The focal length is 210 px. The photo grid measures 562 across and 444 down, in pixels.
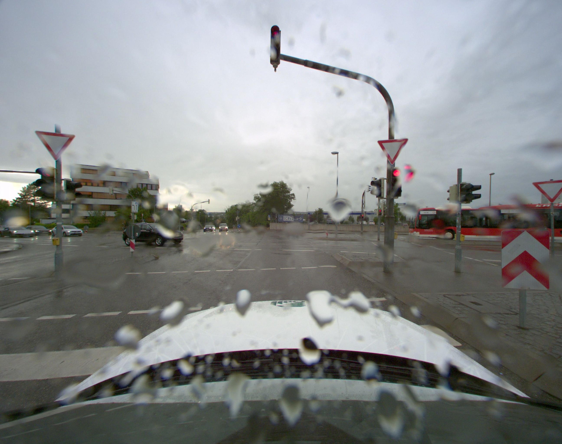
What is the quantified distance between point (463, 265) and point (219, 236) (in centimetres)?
2486

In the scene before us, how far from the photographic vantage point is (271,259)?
877 centimetres

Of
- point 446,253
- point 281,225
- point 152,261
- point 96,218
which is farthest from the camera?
point 96,218

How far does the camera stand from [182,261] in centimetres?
884

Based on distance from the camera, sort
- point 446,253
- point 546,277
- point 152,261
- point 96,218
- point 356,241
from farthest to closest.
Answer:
point 96,218 > point 356,241 > point 152,261 > point 546,277 > point 446,253

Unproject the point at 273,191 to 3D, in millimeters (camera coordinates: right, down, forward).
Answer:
(-2573, -6476, 46745)

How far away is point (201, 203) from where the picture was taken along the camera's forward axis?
139 ft

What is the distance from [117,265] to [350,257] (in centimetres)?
817

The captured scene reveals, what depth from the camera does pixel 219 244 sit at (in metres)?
16.2

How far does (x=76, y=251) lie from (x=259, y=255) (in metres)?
12.0

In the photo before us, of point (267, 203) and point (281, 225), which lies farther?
point (267, 203)

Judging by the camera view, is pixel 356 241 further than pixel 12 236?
No

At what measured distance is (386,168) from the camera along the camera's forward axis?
20.7 ft

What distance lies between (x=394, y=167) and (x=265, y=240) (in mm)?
13793

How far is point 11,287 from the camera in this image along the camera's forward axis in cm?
521

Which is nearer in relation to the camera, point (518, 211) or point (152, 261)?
point (152, 261)

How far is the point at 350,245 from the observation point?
14.0 metres

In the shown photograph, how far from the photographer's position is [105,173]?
56439 millimetres

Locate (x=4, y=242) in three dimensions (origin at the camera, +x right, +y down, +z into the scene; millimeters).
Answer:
(-25597, 1939, 19213)

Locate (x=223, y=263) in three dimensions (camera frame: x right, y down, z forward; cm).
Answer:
(-235, 160, 798)

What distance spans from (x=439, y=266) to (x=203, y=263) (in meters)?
8.60

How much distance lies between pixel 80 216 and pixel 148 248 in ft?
212

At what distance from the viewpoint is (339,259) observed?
8112 millimetres
